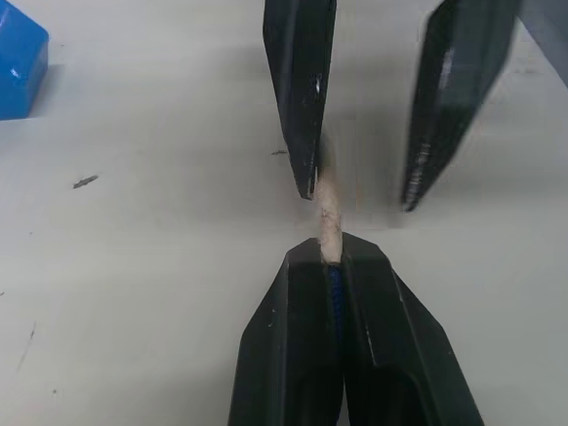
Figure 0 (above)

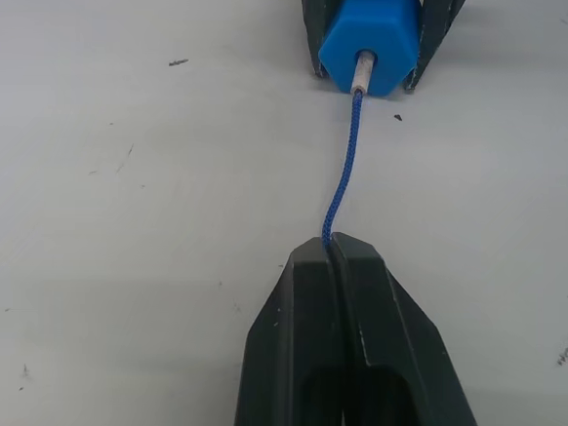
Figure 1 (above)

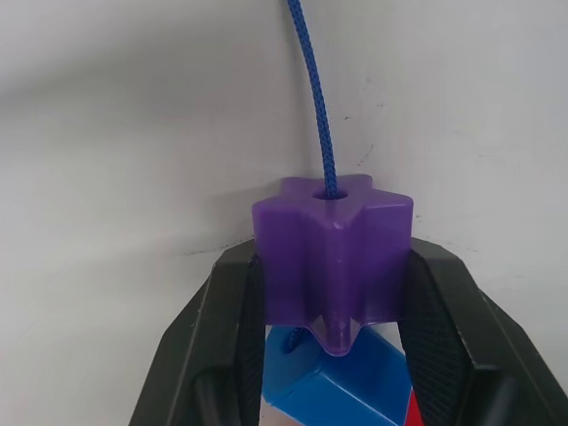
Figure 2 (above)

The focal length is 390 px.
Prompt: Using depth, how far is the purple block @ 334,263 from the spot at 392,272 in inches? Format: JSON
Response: {"value_in": 0.6}

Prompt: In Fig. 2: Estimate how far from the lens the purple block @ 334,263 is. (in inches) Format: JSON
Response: {"value_in": 3.0}

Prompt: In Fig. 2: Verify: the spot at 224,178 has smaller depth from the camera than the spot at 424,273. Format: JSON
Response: {"value": false}

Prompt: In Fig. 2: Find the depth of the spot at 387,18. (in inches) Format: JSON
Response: {"value_in": 3.2}

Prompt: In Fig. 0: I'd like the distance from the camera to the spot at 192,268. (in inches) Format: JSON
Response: {"value_in": 4.2}

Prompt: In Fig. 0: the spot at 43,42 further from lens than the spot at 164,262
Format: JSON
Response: {"value": true}

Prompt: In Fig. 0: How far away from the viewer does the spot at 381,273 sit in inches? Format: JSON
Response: {"value_in": 2.8}

